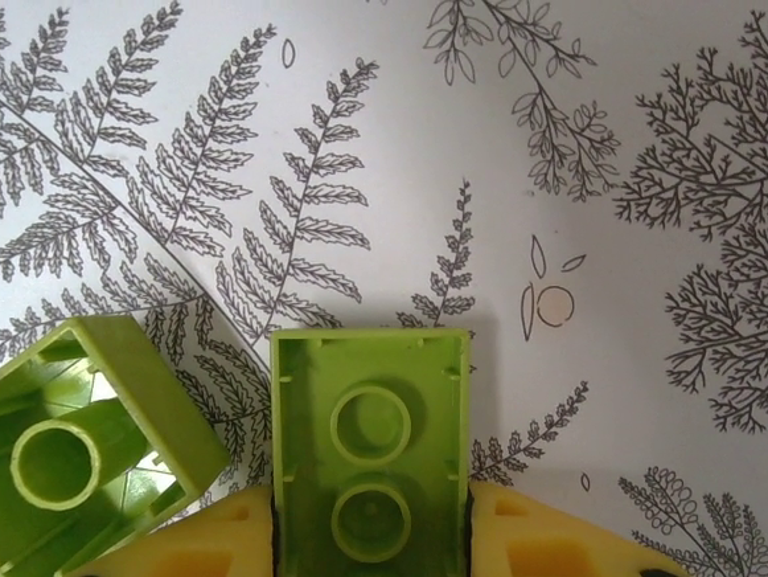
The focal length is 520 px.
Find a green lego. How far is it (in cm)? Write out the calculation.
Location: (372, 433)
Endpoints: (274, 481), (467, 481)
Size in the image = 467 − 274 = 193 px
Real size ≈ 3.2 cm
Depth = focal length × real size ÷ size in the image = 520 × 3.2 ÷ 193 = 8.6 cm
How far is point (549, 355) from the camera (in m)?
0.096
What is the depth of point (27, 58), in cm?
9.5
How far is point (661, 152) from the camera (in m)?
0.095
